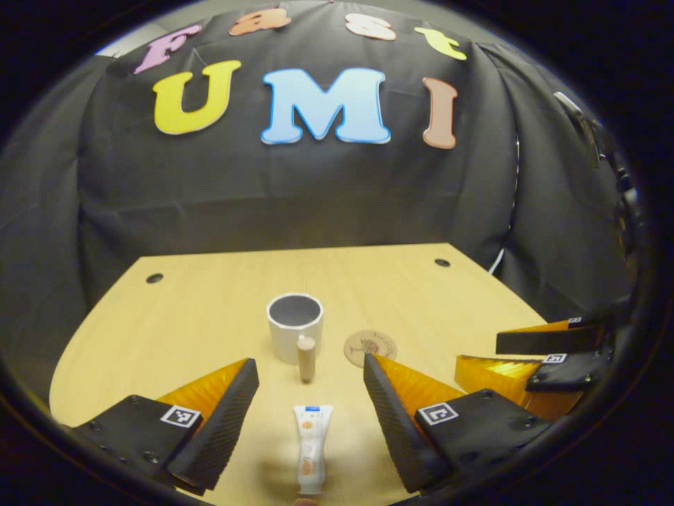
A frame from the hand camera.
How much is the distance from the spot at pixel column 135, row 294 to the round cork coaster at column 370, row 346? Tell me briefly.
My estimate is 582 millimetres.
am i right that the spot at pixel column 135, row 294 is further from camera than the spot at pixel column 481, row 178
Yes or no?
No.
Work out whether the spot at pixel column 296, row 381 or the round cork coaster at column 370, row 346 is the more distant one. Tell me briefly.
The more distant is the round cork coaster at column 370, row 346.
